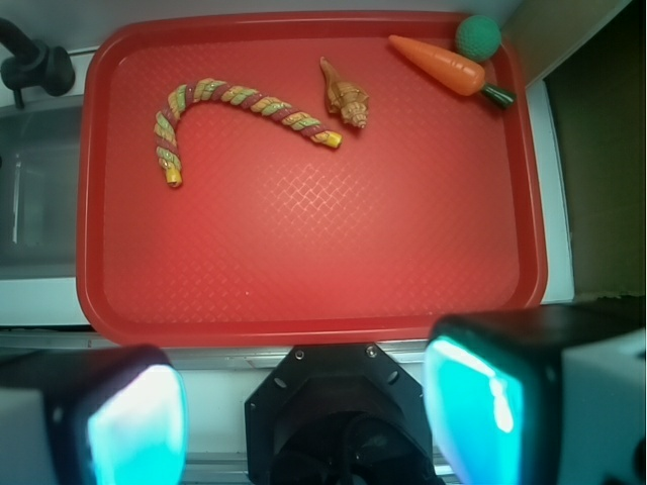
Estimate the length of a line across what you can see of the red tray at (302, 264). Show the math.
Real span ≈ 40.2 cm
Opposite edges: (78, 184), (535, 173)
Span in the image = sqrt((535 - 78)^2 + (184 - 173)^2) = 457 px
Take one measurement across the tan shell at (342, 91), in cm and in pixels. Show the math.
Real span ≈ 2.8 cm
Opposite edges: (329, 108), (351, 82)
Span in the image = sqrt((351 - 329)^2 + (108 - 82)^2) = 34 px
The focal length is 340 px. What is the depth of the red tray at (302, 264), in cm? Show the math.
Depth = focal length * real span / span in the image = 340 * 40.2 / 457 = 29.9 cm
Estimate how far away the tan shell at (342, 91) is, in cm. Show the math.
Depth = focal length * real span / span in the image = 340 * 2.8 / 34 = 28.0 cm
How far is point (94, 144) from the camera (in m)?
0.283
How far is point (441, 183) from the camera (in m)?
0.299
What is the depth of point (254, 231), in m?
0.291
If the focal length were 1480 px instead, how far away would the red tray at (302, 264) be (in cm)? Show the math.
Depth = focal length * real span / span in the image = 1480 * 40.2 / 457 = 130.2 cm
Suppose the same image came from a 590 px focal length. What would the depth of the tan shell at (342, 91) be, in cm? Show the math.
Depth = focal length * real span / span in the image = 590 * 2.8 / 34 = 48.6 cm
